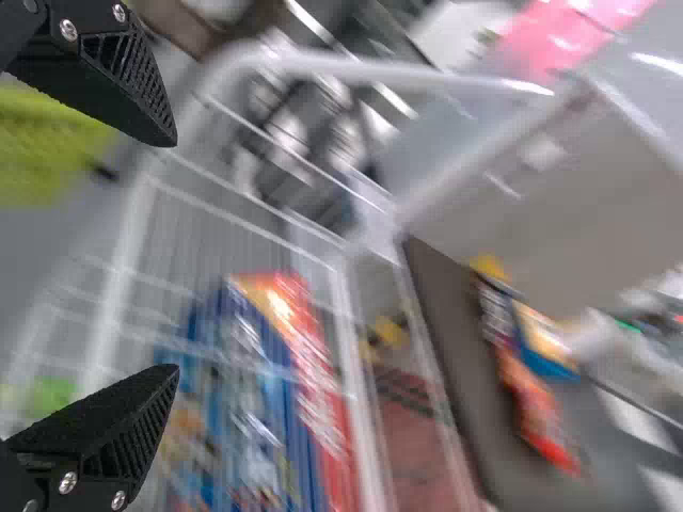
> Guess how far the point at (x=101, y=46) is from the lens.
Roughly 114 mm from the viewpoint.
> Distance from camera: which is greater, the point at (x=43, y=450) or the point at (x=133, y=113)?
The point at (x=133, y=113) lies farther out.
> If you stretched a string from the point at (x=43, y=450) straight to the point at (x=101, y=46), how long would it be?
About 105 mm, straight-line.
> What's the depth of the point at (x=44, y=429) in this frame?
Its depth is about 108 mm.
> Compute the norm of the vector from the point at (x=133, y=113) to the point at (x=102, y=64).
Estimated: 22 mm.
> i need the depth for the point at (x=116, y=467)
It's 114 mm away.
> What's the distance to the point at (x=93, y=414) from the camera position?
Roughly 118 mm from the viewpoint.
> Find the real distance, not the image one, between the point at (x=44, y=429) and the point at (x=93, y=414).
About 12 mm.
